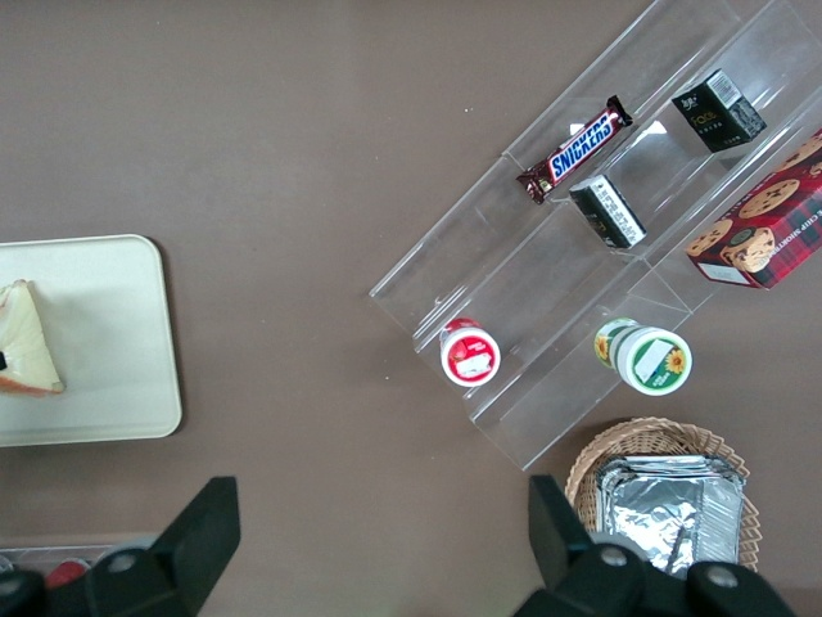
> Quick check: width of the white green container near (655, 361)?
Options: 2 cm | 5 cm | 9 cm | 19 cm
5 cm
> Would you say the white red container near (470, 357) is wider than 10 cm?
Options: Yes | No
No
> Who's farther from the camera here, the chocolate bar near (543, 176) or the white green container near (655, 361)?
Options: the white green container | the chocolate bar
the chocolate bar
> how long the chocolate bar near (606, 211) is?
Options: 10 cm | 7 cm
7 cm
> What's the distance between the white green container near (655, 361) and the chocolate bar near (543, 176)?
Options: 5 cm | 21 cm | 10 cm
21 cm
